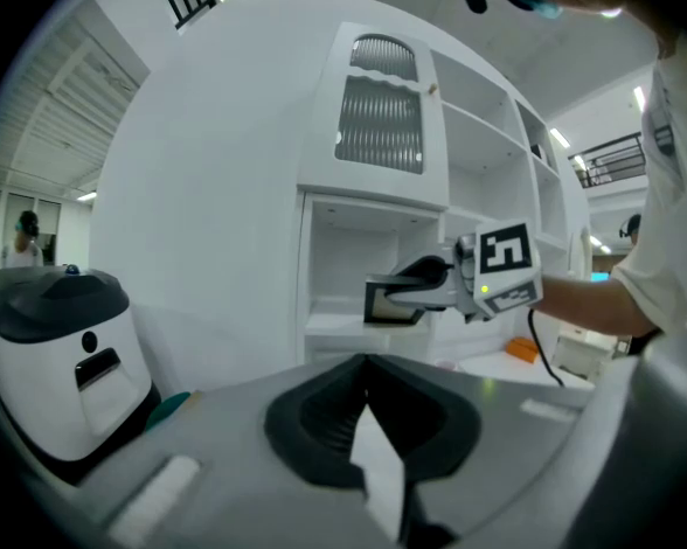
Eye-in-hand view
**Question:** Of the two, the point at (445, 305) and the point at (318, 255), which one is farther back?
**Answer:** the point at (318, 255)

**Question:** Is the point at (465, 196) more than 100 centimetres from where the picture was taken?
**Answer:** no

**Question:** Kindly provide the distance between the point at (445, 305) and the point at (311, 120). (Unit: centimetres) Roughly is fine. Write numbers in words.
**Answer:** forty centimetres

